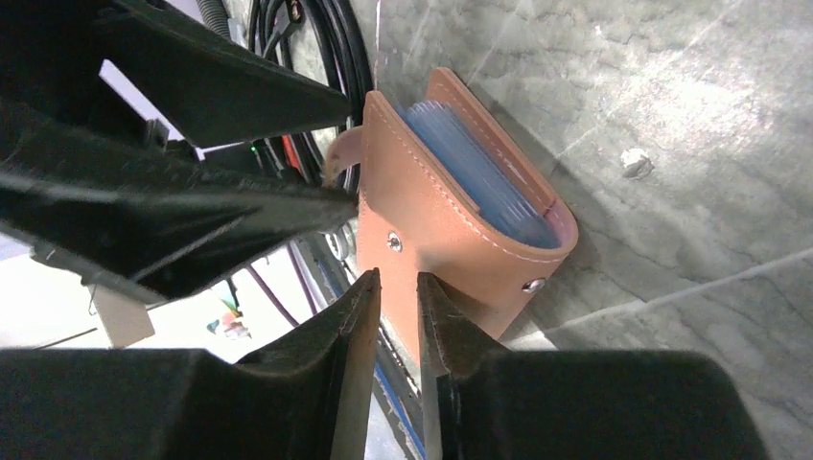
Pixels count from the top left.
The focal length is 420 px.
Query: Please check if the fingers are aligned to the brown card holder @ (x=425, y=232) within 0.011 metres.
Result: No.
